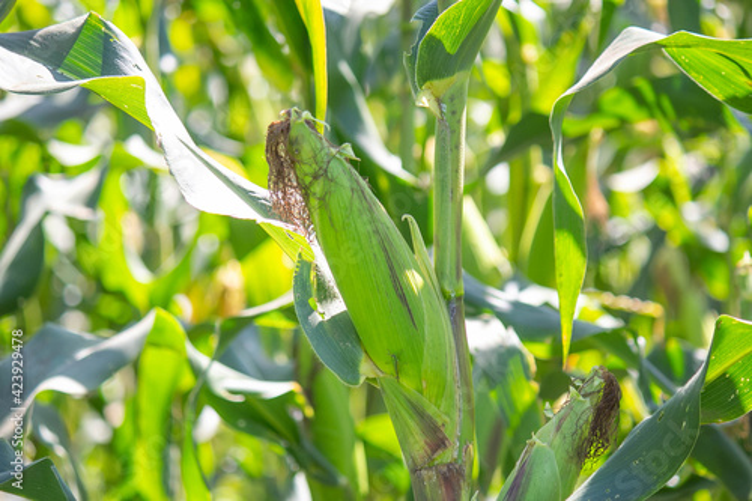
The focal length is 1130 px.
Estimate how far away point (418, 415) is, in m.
0.717
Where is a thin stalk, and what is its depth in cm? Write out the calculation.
Pixel: (453, 271)
Edges: (450, 88), (462, 497)
Size in pixels = sqrt((462 - 450)^2 + (497 - 88)^2) = 409 px
True size: about 26.9 cm
Depth = focal length * true size / size in pixels = 1130 * 26.9 / 409 = 74.3 cm
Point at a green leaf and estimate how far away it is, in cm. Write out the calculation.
Pixel: (157, 403)
Edges: (148, 497), (166, 312)
Size in pixels = sqrt((166 - 148)^2 + (497 - 312)^2) = 186 px
True size: about 18.9 cm
Depth = focal length * true size / size in pixels = 1130 * 18.9 / 186 = 114.8 cm
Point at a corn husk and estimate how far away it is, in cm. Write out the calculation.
Pixel: (372, 277)
Edges: (288, 112), (453, 434)
Size in pixels = sqrt((453 - 288)^2 + (434 - 112)^2) = 362 px
True size: about 22.6 cm
Depth = focal length * true size / size in pixels = 1130 * 22.6 / 362 = 70.5 cm
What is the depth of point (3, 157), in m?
1.461
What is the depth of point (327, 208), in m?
0.705
